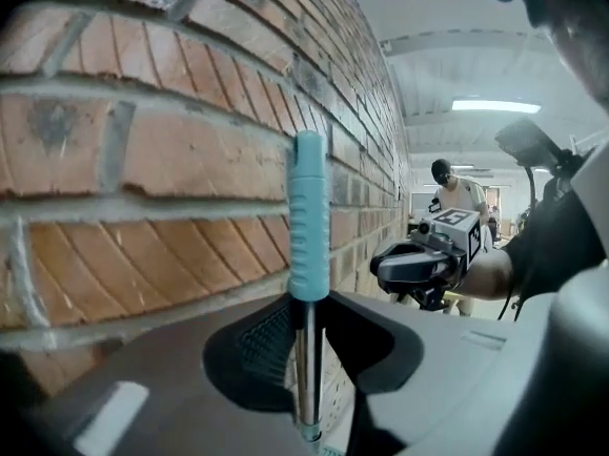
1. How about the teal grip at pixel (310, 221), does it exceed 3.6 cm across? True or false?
False
